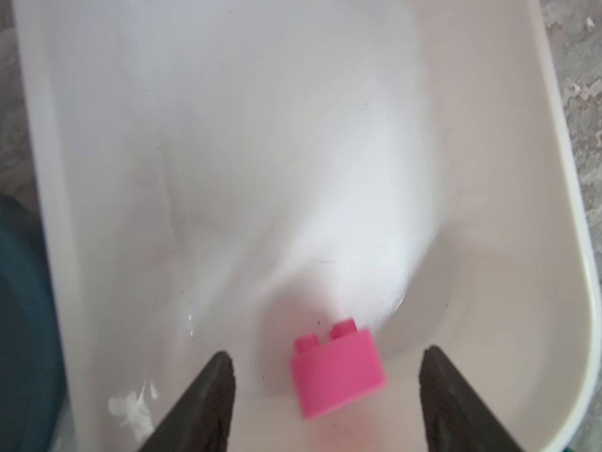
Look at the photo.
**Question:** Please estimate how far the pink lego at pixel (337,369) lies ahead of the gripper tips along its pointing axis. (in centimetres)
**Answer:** 2.0 cm.

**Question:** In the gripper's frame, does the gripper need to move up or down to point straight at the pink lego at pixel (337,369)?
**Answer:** Down.

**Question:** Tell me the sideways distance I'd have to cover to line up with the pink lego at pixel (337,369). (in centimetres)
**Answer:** Right: 0.6 cm.

